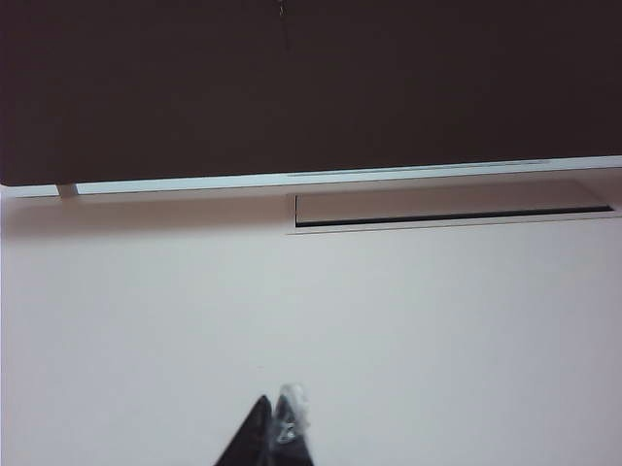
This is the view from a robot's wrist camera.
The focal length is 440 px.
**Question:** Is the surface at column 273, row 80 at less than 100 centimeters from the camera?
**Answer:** yes

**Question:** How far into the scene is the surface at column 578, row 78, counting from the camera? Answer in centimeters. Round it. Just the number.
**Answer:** 57

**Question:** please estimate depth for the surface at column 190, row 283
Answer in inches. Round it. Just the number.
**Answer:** 16

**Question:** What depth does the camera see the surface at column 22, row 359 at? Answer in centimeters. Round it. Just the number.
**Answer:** 33

